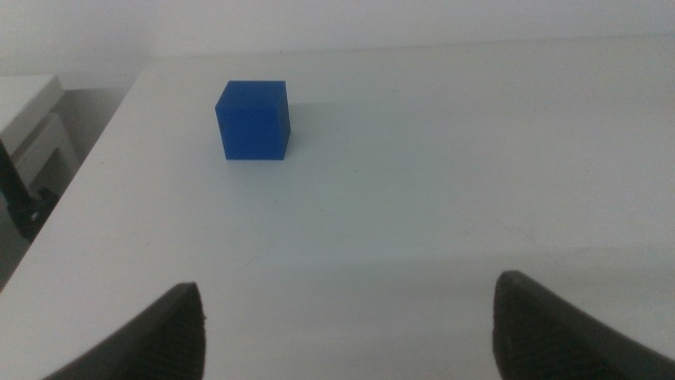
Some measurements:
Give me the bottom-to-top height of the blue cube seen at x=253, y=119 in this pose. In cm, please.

5.4 centimeters

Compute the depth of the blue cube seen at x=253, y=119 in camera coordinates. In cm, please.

37.0 centimeters

